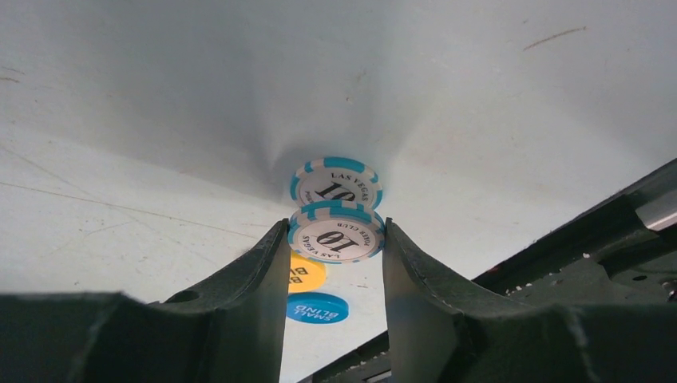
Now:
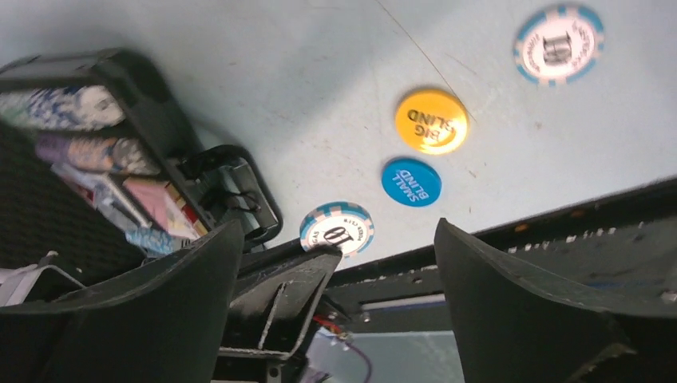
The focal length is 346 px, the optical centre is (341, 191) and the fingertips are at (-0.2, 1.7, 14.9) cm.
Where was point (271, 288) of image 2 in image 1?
out of view
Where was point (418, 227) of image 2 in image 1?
[356, 327]
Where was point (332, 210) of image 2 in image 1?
out of view
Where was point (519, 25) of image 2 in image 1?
[284, 188]
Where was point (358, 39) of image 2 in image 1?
[157, 238]
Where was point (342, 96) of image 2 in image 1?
[190, 275]
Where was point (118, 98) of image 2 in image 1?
out of view
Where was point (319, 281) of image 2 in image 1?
out of view
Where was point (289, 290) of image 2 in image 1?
out of view
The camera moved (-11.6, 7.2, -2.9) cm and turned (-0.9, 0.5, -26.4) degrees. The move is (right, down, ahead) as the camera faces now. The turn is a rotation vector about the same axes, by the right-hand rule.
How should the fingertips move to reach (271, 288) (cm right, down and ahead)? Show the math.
In image 1: out of view, so can't triangulate
Depth ≈ 19.2 cm
Right of the camera = (x - centre x) * depth / focal length = (271 - 341) * 19.2 / 346 = -3.9 cm
Down from the camera = (y - centre y) * depth / focal length = (288 - 191) * 19.2 / 346 = 5.4 cm
From the fingertips = (right, down, depth) - fingertips = (-3.9, 5.4, 19.2) - (-0.2, 1.7, 14.9) = (-3.7, 3.7, 4.3) cm
Is that point where the fingertips would close? no
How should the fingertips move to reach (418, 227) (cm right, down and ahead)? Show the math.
In image 1: (356, 327)
Lens distortion: small
With the camera's turn undone = (356, 327) rotated by (0.9, -0.5, 26.4) degrees = (293, 313)
Shift in x = 293 - 418 = -125 px
Pixels from centre = 293 - 341 = -48 px
Depth = (focal length * move right - pixels from centre * move ahead) / shift = (346 * (-11.6) - (-48) * (-2.9)) / (-125) = (-4013.6 - 139.2) / (-125) = -4152.8 / (-125) = 33.2 cm
Right of the camera = (x - centre x) * depth / focal length = (418 - 341) * 33.2 / 346 = 7.4 cm
Down from the camera = (y - centre y) * depth / focal length = (227 - 191) * 33.2 / 346 = 3.5 cm
From the fingertips = (right, down, depth) - fingertips = (7.4, 3.5, 33.2) - (-0.2, 1.7, 14.9) = (7.6, 1.8, 18.3) cm
Is that point where the fingertips would close? no
